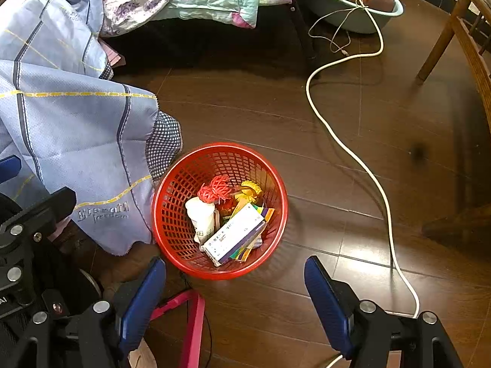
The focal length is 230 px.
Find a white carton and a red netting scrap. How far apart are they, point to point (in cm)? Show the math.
White carton: at (235, 233), depth ~ 36.8 cm
Red netting scrap: at (216, 188), depth ~ 41.6 cm
Gap across the image ~ 8.1 cm
Depth gap = 41.6 - 36.8 = 4.8 cm
Distance = sqrt(gap across the image**2 + depth gap**2) = sqrt(8.1**2 + 4.8**2) = 9.4 cm
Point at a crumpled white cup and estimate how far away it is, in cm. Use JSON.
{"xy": [202, 216], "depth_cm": 39.9}
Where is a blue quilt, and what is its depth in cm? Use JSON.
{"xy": [57, 116], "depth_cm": 19.9}
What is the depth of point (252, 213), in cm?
37.1
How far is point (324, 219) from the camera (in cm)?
48.6
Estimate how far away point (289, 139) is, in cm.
53.9
